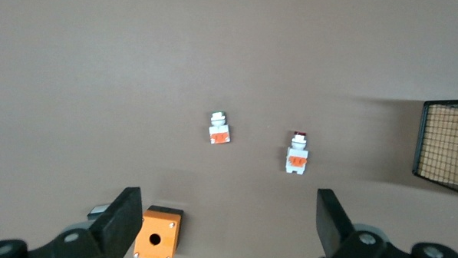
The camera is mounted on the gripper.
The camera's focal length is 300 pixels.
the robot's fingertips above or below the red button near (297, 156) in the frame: Below.
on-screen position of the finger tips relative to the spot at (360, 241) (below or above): Above.
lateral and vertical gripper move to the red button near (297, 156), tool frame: 10.7 cm to the right, 9.9 cm down.
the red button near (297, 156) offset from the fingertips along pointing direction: 41.7 cm.
